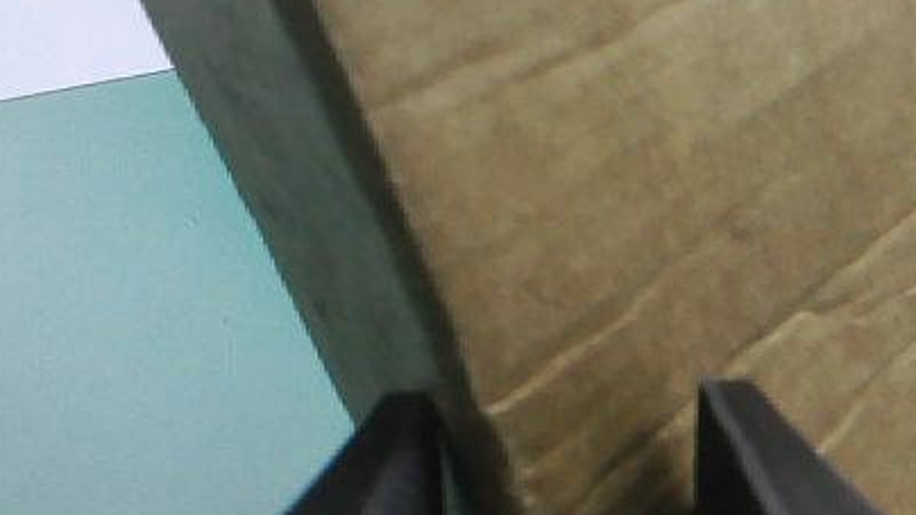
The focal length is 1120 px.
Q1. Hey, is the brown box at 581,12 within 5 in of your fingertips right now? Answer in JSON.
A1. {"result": true}

